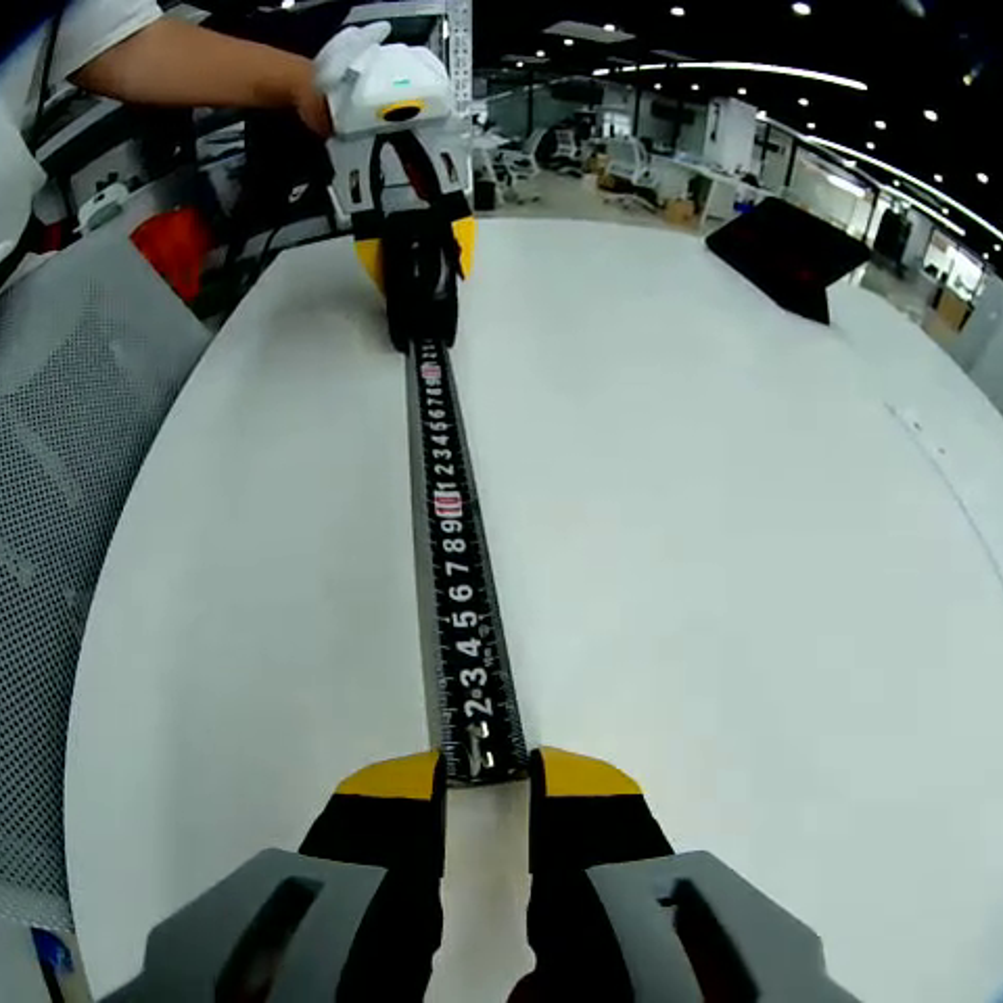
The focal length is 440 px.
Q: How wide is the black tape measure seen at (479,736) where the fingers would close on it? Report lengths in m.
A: 0.026 m
